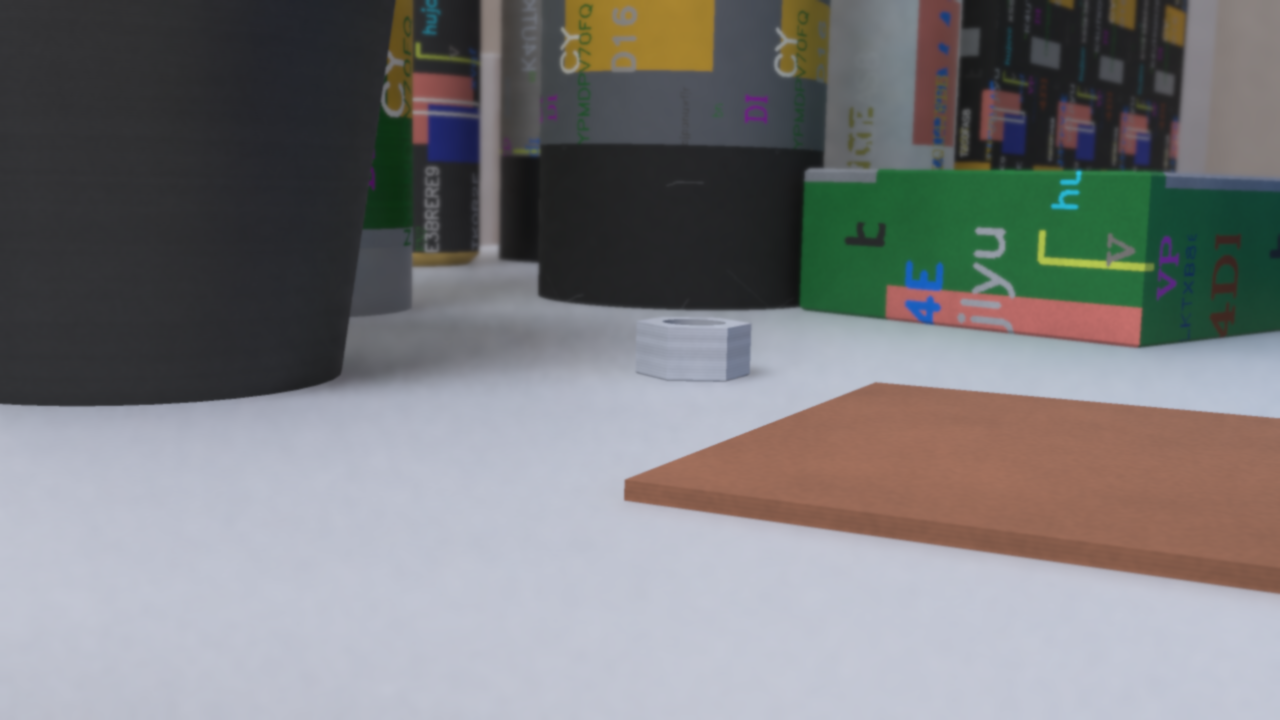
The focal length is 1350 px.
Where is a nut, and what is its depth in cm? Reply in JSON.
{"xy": [693, 349], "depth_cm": 21.0}
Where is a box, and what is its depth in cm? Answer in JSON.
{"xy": [1046, 252], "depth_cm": 28.5}
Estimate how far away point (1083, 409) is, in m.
0.179
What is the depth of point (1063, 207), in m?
0.281
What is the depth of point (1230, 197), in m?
0.288
